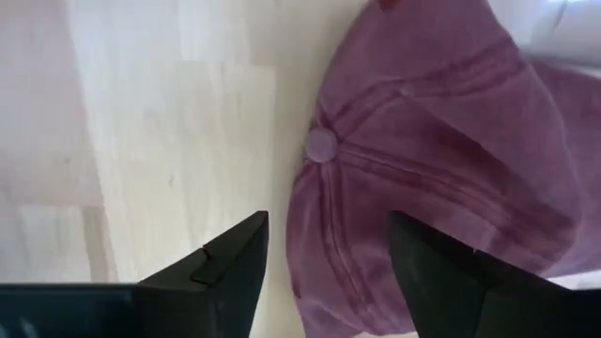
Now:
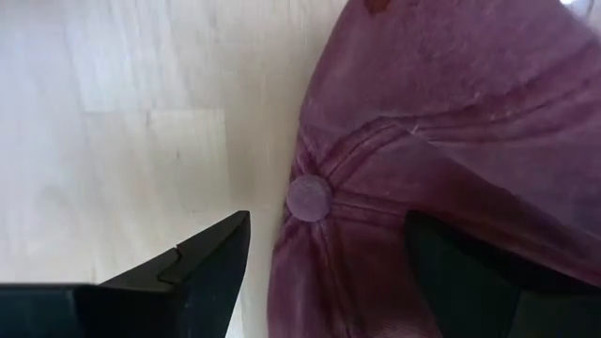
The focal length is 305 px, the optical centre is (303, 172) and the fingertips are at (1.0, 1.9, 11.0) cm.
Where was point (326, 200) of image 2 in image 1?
[333, 147]
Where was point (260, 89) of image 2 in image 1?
[302, 55]
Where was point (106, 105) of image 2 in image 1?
[197, 56]
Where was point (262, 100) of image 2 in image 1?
[303, 64]
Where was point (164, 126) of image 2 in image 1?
[234, 76]
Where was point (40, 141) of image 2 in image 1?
[149, 77]
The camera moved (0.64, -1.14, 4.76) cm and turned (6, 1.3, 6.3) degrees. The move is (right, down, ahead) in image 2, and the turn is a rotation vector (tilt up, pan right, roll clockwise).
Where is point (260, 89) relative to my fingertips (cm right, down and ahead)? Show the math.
Same point in image 1: (302, 55)
Lens distortion: small
Corrected for the turn = (302, 55) rotated by (-6, -1.3, -6.3) degrees = (285, 91)
Parallax in x = 285 - 260 = 25 px
Pixels from centre = 285 - 303 = -18 px
Depth = (focal length · move right - pixels from centre · move ahead) / parallax = (305 · 0.64 - (-18) · 4.76) / 25 = (195.2 - (-85.68)) / 25 = 280.88 / 25 = 11.2 cm
Right of the camera = (x - centre x) · depth / focal length = (260 - 303) · 11.2 / 305 = -1.6 cm
Down from the camera = (y - centre y) · depth / focal length = (89 - 172) · 11.2 / 305 = -3.0 cm
From the fingertips = (right, down, depth) - fingertips = (-1.6, -3.0, 11.2) - (1.0, 1.9, 11.0) = (-2.6, -4.9, 0.2) cm
Between the fingers? no
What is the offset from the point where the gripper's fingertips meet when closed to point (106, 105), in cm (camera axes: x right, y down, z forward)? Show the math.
Same point in image 1: (197, 56)
Lens distortion: small
Corrected for the turn = (197, 56) rotated by (-6, -1.3, -6.3) degrees = (183, 103)
Parallax in x = 183 - 106 = 77 px
Pixels from centre = 183 - 303 = -120 px
Depth = (focal length · move right - pixels from centre · move ahead) / parallax = (305 · 0.64 - (-120) · 4.76) / 77 = (195.2 - (-571.2)) / 77 = 766.4 / 77 = 10.0 cm
Right of the camera = (x - centre x) · depth / focal length = (106 - 303) · 10.0 / 305 = -6.5 cm
Down from the camera = (y - centre y) · depth / focal length = (105 - 172) · 10.0 / 305 = -2.2 cm
From the fingertips = (right, down, depth) - fingertips = (-6.5, -2.2, 10.0) - (1.0, 1.9, 11.0) = (-7.5, -4.1, -1.0) cm
Between the fingers? no
